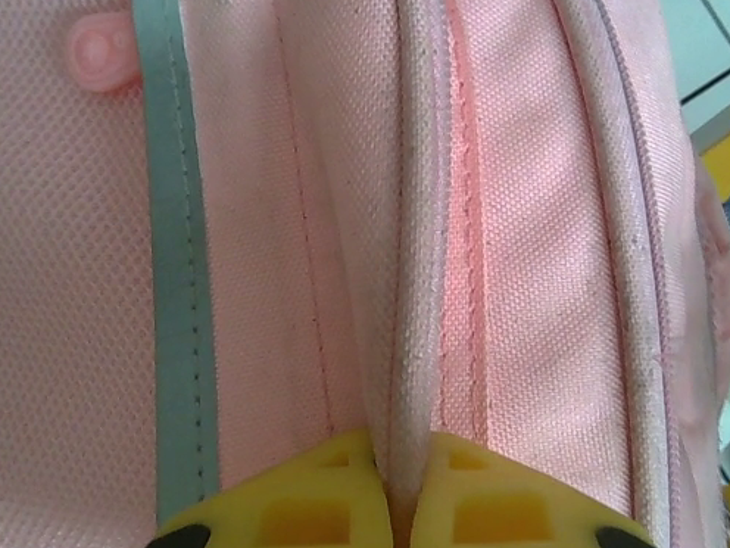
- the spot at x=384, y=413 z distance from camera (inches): 3.2
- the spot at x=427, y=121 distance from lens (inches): 3.5
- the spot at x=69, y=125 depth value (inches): 4.3
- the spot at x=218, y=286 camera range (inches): 4.2
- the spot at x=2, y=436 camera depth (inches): 4.1
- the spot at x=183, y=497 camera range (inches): 4.0
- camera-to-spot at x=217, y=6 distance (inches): 4.3
